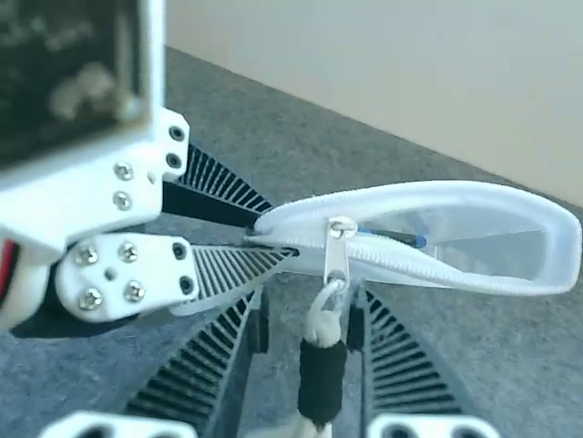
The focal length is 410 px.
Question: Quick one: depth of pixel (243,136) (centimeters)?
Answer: I'd estimate 46.2 cm.

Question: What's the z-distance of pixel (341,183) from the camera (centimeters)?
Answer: Close to 43.1 cm.

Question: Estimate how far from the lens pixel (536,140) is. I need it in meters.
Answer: The depth is 0.475 m.

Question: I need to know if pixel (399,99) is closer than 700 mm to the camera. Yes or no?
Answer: Yes.

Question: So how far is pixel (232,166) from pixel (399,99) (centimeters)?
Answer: Just about 22.7 cm.

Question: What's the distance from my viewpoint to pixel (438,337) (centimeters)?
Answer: It's about 31.4 cm away.

